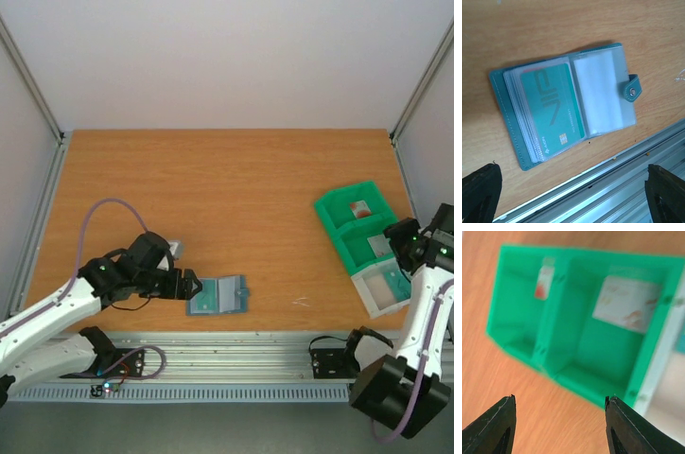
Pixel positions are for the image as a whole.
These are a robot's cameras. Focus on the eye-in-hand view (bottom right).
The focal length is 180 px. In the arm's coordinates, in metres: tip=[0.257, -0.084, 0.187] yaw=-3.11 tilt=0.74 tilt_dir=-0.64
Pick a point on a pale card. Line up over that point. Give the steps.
Pale card: pixel (626, 304)
Spot straight below the gripper: (639, 364)
Gap right in the picture: about -0.016 m
Gap up in the picture: about 0.079 m
Picture right, in the arm's axes = (cos(yaw), sin(yaw)) = (cos(-3.11), sin(-3.11)) = (-1.000, -0.032)
Picture up, in the arm's axes = (-sin(yaw), cos(yaw)) = (0.032, -1.000)
Move = gap right * picture right + gap up * picture up = -0.016 * (-1.000, -0.032) + 0.079 * (0.032, -1.000) = (0.019, -0.078) m
Target = tip + move = (0.257, -0.084) + (0.019, -0.078) = (0.276, -0.162) m
Distance to move = sqrt(0.019^2 + (-0.078)^2) = 0.080 m
Already lined up (within 0.02 m)? 0.080 >= 0.02, so no
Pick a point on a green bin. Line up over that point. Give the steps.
Green bin: pixel (551, 327)
Spot straight below the gripper: (639, 364)
Gap right in the picture: about -0.082 m
Gap up in the picture: about 0.047 m
Picture right, in the arm's axes = (cos(yaw), sin(yaw)) = (cos(-3.11), sin(-3.11)) = (-1.000, -0.032)
Picture up, in the arm's axes = (-sin(yaw), cos(yaw)) = (0.032, -1.000)
Move = gap right * picture right + gap up * picture up = -0.082 * (-1.000, -0.032) + 0.047 * (0.032, -1.000) = (0.084, -0.044) m
Target = tip + move = (0.257, -0.084) + (0.084, -0.044) = (0.341, -0.128) m
Distance to move = sqrt(0.084^2 + (-0.044)^2) = 0.095 m
Already lined up (within 0.02 m)? 0.095 >= 0.02, so no
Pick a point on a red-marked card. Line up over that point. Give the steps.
Red-marked card: pixel (543, 284)
Spot straight below the gripper: (639, 364)
Gap right in the picture: about -0.158 m
Gap up in the picture: about 0.128 m
Picture right, in the arm's axes = (cos(yaw), sin(yaw)) = (cos(-3.11), sin(-3.11)) = (-1.000, -0.032)
Picture up, in the arm's axes = (-sin(yaw), cos(yaw)) = (0.032, -1.000)
Move = gap right * picture right + gap up * picture up = -0.158 * (-1.000, -0.032) + 0.128 * (0.032, -1.000) = (0.162, -0.123) m
Target = tip + move = (0.257, -0.084) + (0.162, -0.123) = (0.419, -0.207) m
Distance to move = sqrt(0.162^2 + (-0.123)^2) = 0.203 m
Already lined up (within 0.02 m)? 0.203 >= 0.02, so no
